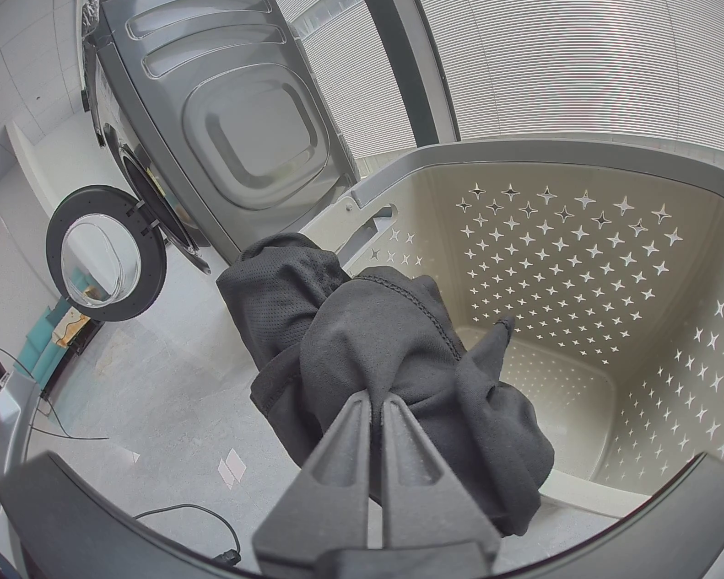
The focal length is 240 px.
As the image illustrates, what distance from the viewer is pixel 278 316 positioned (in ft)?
0.391

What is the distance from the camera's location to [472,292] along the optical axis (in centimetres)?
37.5

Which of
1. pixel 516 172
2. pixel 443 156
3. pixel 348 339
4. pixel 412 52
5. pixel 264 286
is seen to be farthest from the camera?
pixel 412 52

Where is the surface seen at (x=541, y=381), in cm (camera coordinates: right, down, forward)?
(29.7, 16.0, 32.7)

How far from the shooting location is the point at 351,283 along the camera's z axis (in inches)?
4.71

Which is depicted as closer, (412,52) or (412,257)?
(412,257)

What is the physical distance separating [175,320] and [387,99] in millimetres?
1364

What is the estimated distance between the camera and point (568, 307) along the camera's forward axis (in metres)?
0.264

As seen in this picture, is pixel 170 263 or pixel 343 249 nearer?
pixel 343 249

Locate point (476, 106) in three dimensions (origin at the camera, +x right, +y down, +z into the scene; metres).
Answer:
(0.316, -0.499, 0.500)

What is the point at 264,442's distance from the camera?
1.461 feet

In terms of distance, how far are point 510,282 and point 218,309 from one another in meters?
1.024

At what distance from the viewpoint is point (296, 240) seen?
0.635ft

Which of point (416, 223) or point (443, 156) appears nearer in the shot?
point (443, 156)

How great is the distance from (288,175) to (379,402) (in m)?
0.455

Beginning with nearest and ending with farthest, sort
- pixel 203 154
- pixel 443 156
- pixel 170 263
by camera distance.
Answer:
pixel 443 156 < pixel 203 154 < pixel 170 263

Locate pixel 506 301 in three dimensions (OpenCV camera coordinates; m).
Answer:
(0.229, 0.022, 0.342)

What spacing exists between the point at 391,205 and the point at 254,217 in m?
0.257

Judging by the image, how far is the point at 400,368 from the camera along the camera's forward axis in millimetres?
91

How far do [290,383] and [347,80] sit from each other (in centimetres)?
87.1

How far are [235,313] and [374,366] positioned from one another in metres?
0.093

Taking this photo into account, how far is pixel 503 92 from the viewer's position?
43.1cm

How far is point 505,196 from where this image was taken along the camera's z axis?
0.747ft
